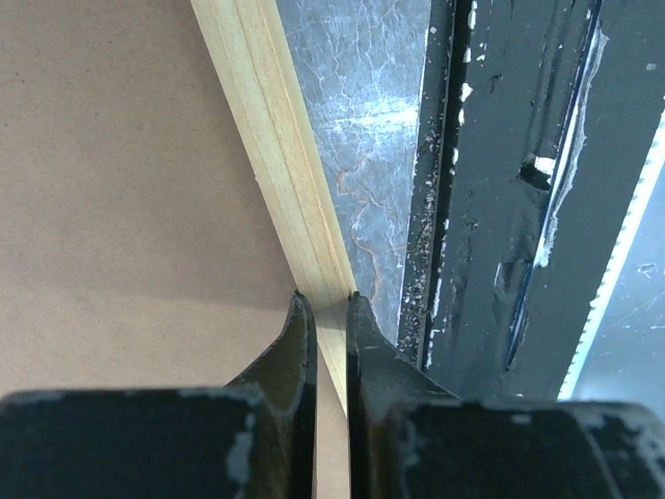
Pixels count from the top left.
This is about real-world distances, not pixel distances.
How far would I have to move to get from the spot at x=243, y=57 to the spot at x=89, y=117 in a straight line? Tell me briefly.
Answer:
The distance is about 4.6 inches.
Can you tell me which is farther away, the spot at x=134, y=64 or the spot at x=561, y=124? Tell me briefly.
Answer:
The more distant is the spot at x=561, y=124.
Can you tell if the spot at x=154, y=364 is closer to the camera than the spot at x=89, y=117?
Answer:
No
